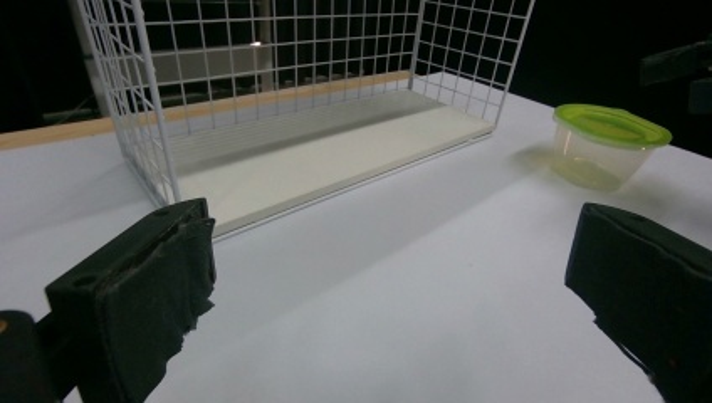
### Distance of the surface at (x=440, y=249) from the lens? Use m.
Roughly 0.280 m.

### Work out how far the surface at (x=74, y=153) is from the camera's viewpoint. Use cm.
Roughly 35.1 cm.

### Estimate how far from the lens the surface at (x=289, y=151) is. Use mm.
Roughly 360 mm.

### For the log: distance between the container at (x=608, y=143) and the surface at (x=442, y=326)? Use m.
Roughly 0.250 m.

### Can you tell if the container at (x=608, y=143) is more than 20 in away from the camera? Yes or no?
No.

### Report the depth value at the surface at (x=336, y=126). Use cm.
Roughly 41.9 cm.

